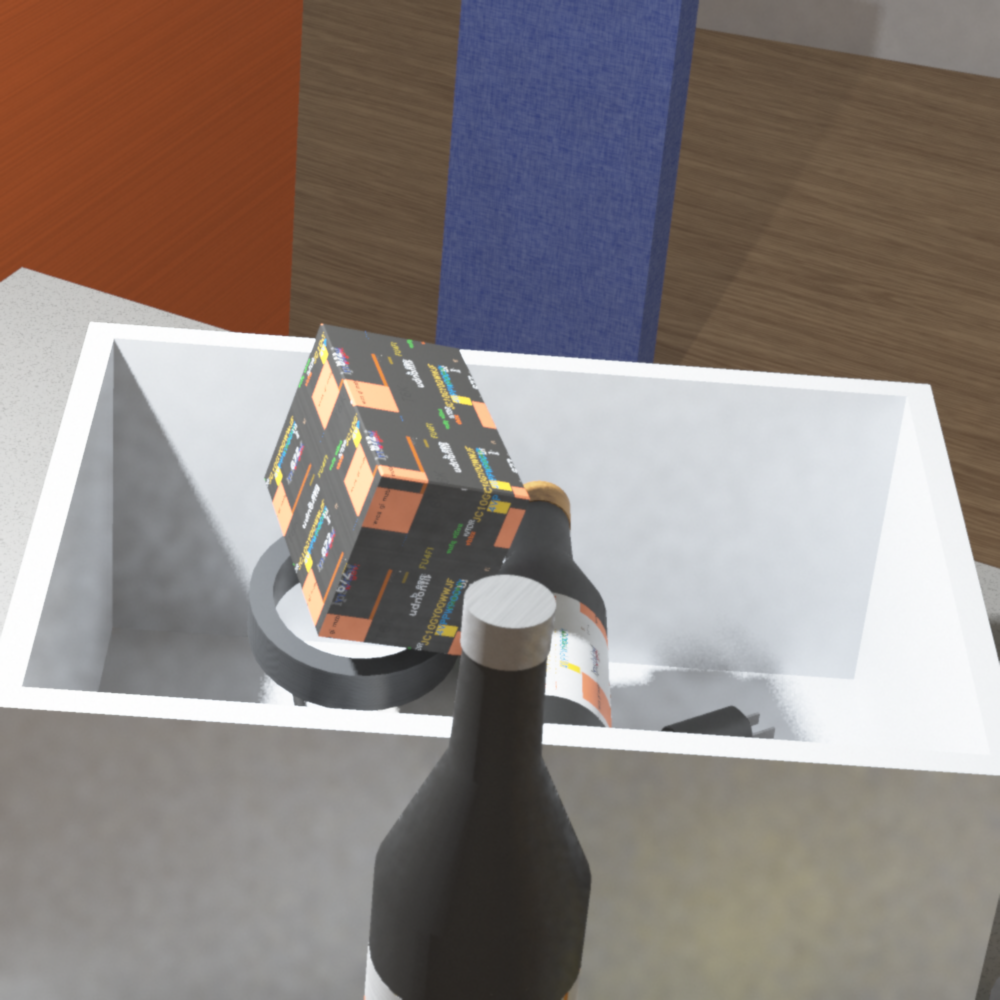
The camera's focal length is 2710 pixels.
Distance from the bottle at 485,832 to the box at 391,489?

0.24 m.

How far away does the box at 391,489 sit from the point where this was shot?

1.11 m.

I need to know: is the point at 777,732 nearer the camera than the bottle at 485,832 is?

No.

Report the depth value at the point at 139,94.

2.22 m.

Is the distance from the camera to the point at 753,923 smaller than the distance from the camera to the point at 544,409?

Yes.

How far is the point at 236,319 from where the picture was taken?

2.52 m.

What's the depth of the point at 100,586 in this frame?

1.29 m.

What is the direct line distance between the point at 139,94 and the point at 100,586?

1.01 m.

